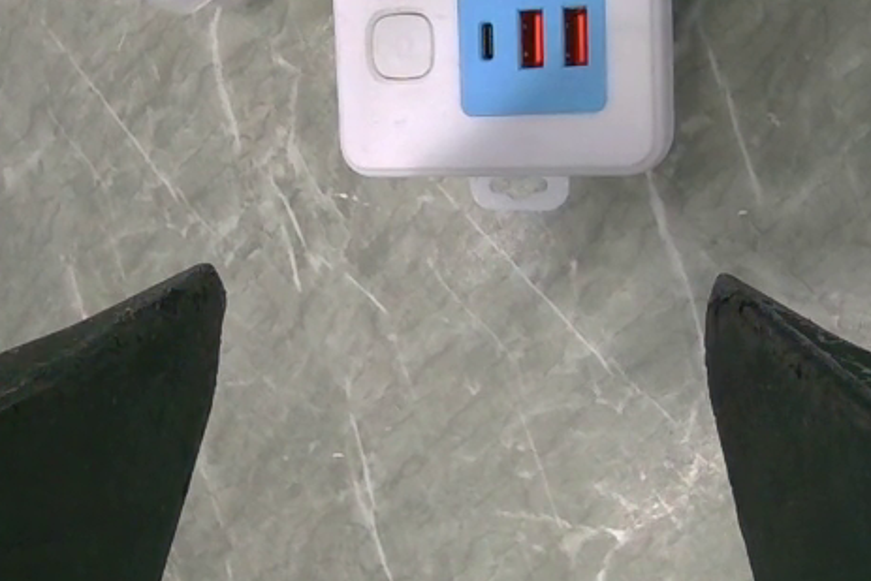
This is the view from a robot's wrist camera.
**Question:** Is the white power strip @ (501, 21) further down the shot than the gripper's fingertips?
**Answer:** No.

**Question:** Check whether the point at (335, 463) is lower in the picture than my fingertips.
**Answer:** Yes.

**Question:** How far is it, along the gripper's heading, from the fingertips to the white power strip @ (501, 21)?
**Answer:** Around 0.06 metres forward.

